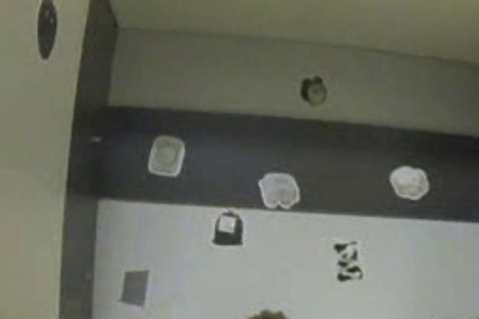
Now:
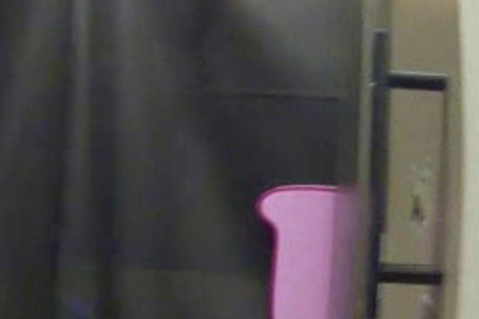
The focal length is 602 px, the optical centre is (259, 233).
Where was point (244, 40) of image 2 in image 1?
hidden
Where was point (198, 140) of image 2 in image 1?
out of view
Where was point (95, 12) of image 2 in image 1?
out of view
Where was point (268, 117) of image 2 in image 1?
hidden
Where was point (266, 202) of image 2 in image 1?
hidden
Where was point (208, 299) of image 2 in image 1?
out of view
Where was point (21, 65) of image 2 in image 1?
out of view
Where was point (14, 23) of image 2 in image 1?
out of view
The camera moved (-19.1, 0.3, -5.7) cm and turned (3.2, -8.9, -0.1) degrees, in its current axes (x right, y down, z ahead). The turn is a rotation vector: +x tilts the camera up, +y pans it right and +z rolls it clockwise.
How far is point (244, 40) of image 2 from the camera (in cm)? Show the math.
Match in image 1: hidden, so can't triangulate
Depth by eye ≈ 80.6 cm
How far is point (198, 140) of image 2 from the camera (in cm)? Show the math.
Match in image 1: out of view, so can't triangulate
Depth by eye ≈ 81.2 cm
